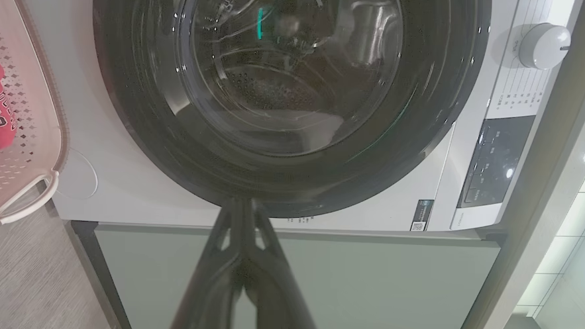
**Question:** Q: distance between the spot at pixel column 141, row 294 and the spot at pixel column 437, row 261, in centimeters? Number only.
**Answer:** 66.0

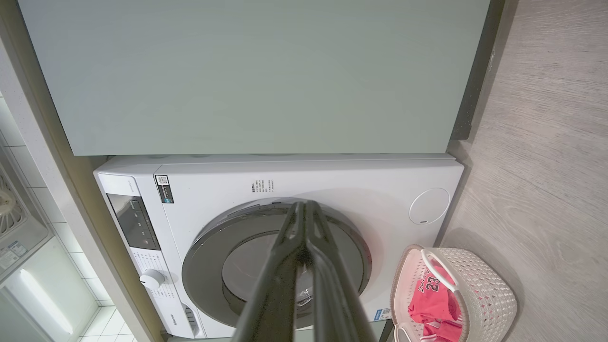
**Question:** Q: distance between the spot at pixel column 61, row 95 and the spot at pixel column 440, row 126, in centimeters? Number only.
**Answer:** 75.4

